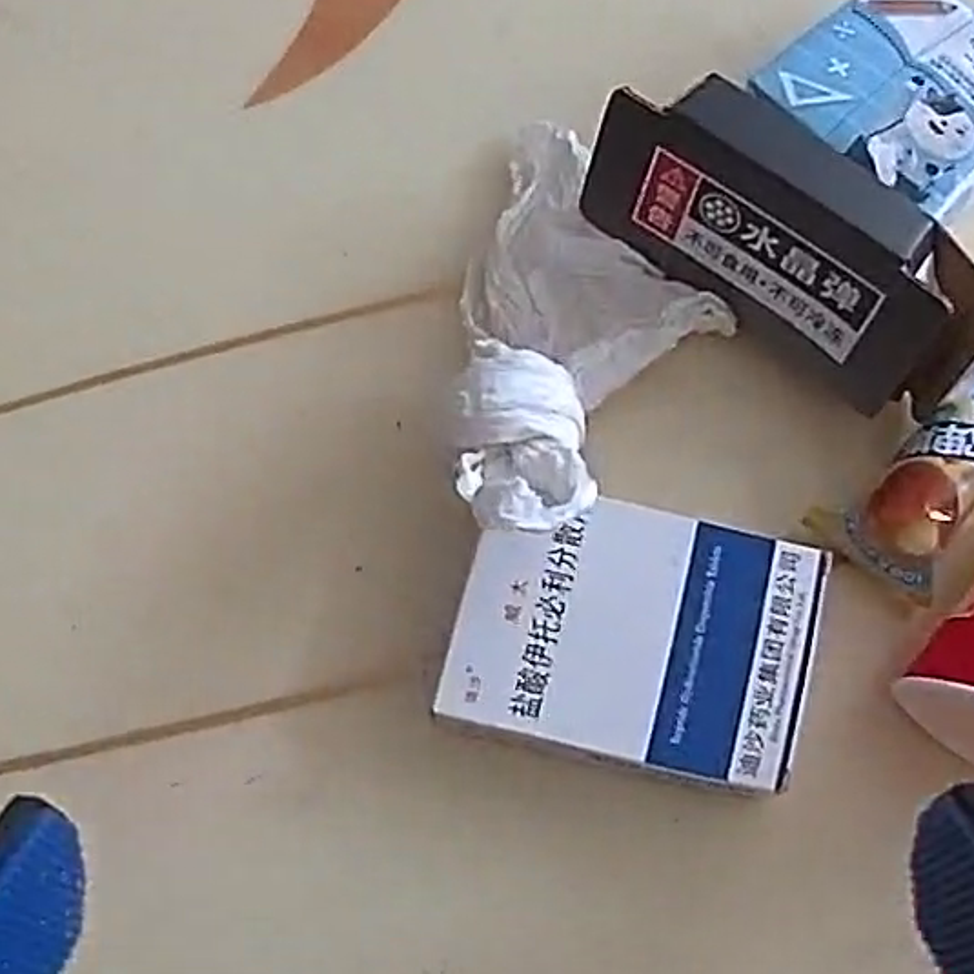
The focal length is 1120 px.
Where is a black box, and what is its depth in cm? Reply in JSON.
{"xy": [712, 186], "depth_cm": 26.9}
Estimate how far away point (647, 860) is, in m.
0.265
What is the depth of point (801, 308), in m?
0.278
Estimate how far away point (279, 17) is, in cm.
33.7
